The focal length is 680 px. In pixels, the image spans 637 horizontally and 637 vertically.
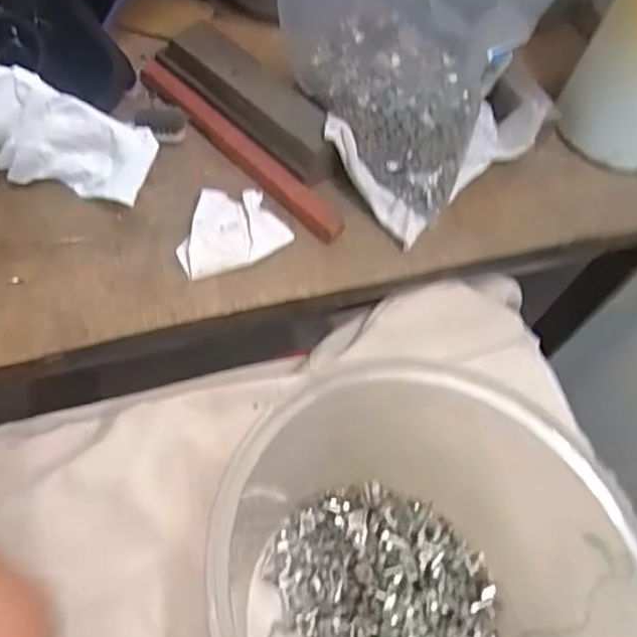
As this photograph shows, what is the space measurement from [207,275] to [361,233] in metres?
0.080

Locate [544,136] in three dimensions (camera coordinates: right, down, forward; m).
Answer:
(0.125, -0.102, 0.386)

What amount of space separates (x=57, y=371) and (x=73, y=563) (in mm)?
107

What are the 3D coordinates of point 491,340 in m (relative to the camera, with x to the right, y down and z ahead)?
(0.084, 0.009, 0.354)

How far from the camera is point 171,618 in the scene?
0.868 ft

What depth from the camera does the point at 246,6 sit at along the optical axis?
1.309ft

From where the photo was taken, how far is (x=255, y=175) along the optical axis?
0.338 meters

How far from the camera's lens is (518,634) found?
11.53 inches

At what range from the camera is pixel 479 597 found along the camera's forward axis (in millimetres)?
293

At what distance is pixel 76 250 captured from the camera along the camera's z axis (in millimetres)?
307

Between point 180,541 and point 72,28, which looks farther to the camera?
point 72,28

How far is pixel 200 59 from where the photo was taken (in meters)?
0.340

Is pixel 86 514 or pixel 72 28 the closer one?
pixel 86 514

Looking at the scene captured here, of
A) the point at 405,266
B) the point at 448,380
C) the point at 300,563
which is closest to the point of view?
the point at 448,380

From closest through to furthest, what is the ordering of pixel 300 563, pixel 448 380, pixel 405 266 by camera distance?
pixel 448 380
pixel 300 563
pixel 405 266

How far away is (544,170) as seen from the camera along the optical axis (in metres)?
0.388

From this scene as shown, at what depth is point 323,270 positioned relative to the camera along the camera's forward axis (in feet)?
1.062

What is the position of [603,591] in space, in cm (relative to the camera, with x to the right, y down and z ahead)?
(11.2, 10.7, 30.6)

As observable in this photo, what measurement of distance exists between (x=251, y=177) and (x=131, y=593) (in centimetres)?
19.3

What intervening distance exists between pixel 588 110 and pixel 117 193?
0.250 m

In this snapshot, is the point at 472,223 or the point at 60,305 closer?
the point at 60,305

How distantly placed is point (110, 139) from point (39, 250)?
6.2 centimetres

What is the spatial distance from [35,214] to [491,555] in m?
0.250
